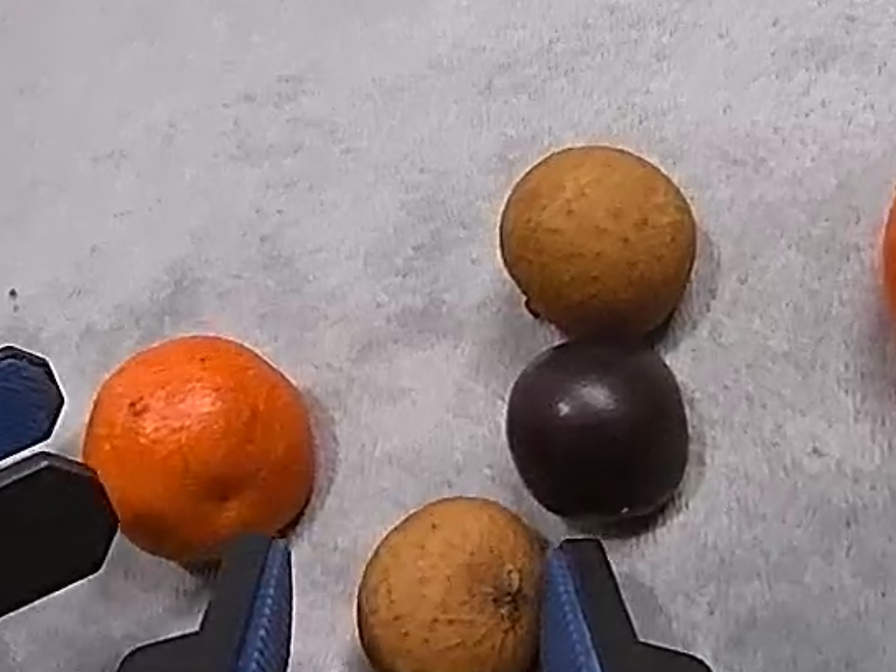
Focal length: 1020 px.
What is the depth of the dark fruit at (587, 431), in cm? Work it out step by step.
True size ~ 2.3 cm
Edges: (506, 431), (687, 431)
Size in pixels = 687 - 506 = 181 px
Depth = focal length * true size / size in pixels = 1020 * 2.3 / 181 = 13.0 cm
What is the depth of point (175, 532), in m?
0.150
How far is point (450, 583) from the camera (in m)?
0.120
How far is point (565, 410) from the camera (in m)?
0.123
